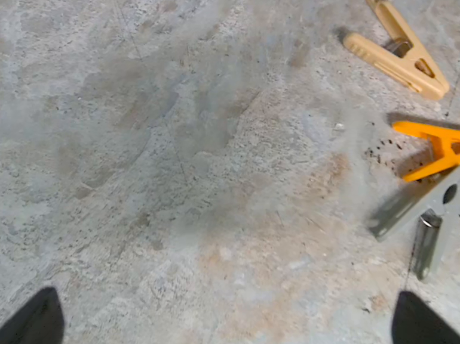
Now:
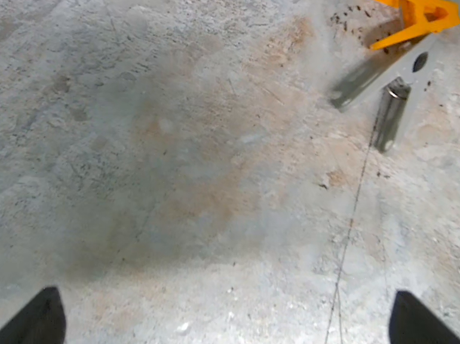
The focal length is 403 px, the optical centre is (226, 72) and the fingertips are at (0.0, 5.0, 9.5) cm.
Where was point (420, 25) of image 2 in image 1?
[448, 158]
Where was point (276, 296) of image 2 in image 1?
out of view
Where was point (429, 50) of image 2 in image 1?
[459, 181]
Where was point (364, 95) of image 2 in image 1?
[399, 224]
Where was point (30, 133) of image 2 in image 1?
[120, 261]
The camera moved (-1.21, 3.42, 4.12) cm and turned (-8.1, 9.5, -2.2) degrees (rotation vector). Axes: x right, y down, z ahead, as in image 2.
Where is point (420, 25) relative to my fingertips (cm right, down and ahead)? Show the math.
Match in image 1: (448, 158)
Lens distortion: small, but non-square pixels can throw off triangulation
Estimated depth ≈ 18.2 cm
Right of the camera = (x − centre x) × depth / focal length = (420 − 226) × 18.2 / 403 = 8.8 cm
Down from the camera = (y − centre y) × depth / focal length = (25 − 72) × 18.2 / 403 = -2.1 cm
Offset = (right, down, depth) − fingertips = (8.8, -2.1, 18.2) − (0.0, 5.0, 9.5) = (8.8, -7.1, 8.7) cm
Would closing now pinch that exact spot? no
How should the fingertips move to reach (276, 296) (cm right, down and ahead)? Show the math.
Match in image 1: out of view, so can't triangulate
Estimated depth ≈ 16.2 cm
Right of the camera ≈ 2.1 cm
Down from the camera ≈ 8.4 cm
Offset = (right, down, depth) − fingertips = (2.1, 8.4, 16.2) − (0.0, 5.0, 9.5) = (2.1, 3.4, 6.7) cm
Would closing now pinch that exact spot? no
